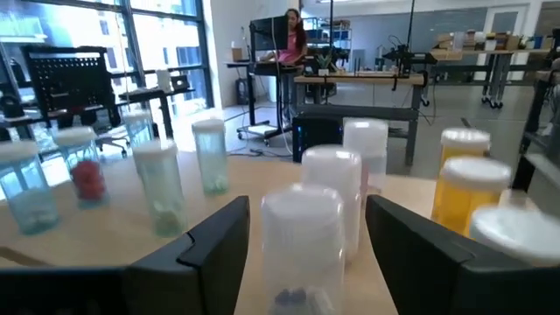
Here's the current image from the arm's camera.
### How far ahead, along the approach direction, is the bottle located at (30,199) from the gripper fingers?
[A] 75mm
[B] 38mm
A

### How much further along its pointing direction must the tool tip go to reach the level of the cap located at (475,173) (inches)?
0.7in

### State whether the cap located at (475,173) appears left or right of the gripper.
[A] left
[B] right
B

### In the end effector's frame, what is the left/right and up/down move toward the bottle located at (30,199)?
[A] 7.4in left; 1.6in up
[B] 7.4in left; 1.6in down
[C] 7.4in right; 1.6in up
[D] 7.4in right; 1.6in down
B

